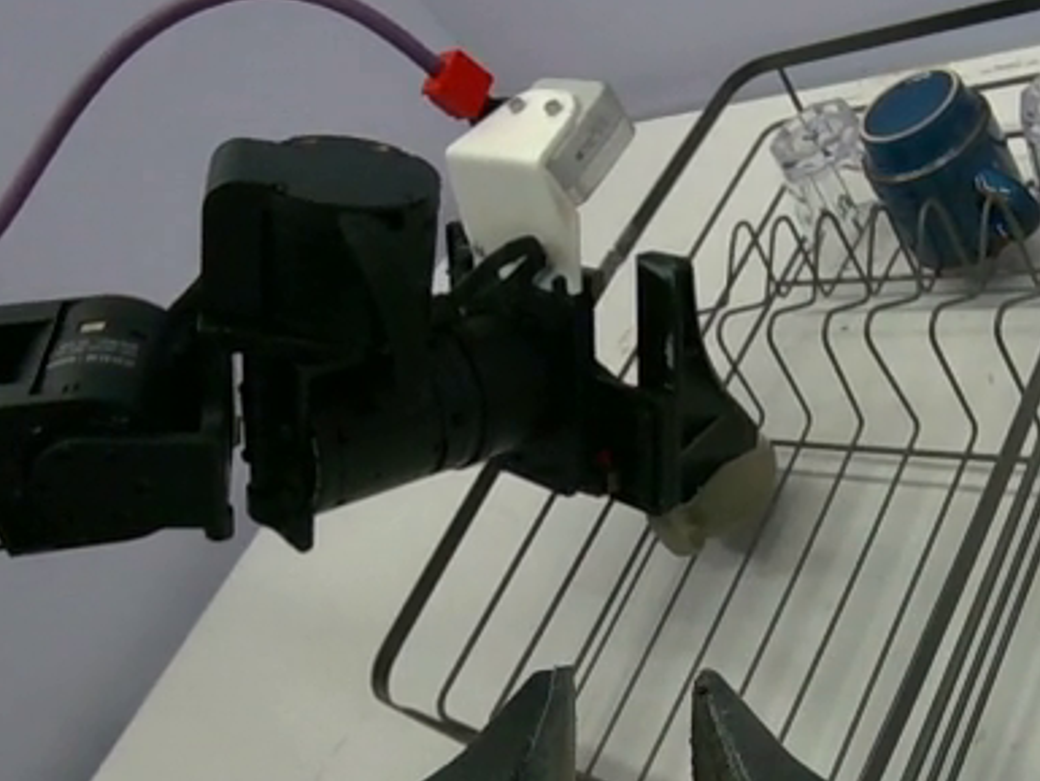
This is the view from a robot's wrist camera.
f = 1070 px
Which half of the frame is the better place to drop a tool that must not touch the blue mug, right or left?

left

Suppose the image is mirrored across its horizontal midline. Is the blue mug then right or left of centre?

right

